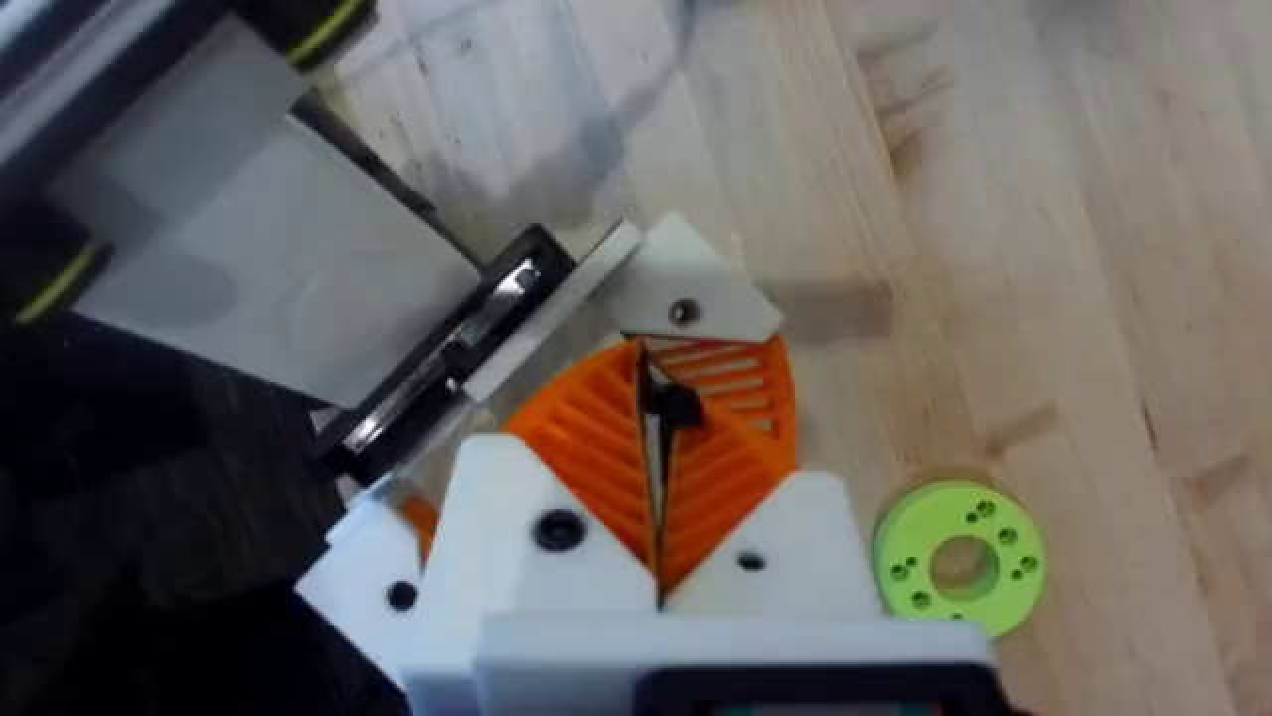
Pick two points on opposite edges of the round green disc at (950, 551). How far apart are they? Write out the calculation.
True span ≈ 9.0 cm
Endpoints: (874, 535), (1043, 572)
Apparent span = √((1043 - 874)² + (572 - 535)²) = 173 px
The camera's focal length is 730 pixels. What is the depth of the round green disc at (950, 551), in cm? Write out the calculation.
Depth = focal length · true span / apparent span = 730 · 9.0 / 173 = 38.0 cm
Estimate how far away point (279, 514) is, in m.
1.163
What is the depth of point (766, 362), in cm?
24.1
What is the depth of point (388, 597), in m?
0.236
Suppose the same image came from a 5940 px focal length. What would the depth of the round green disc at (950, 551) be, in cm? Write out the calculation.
Depth = focal length · true span / apparent span = 5940 · 9.0 / 173 = 309.0 cm
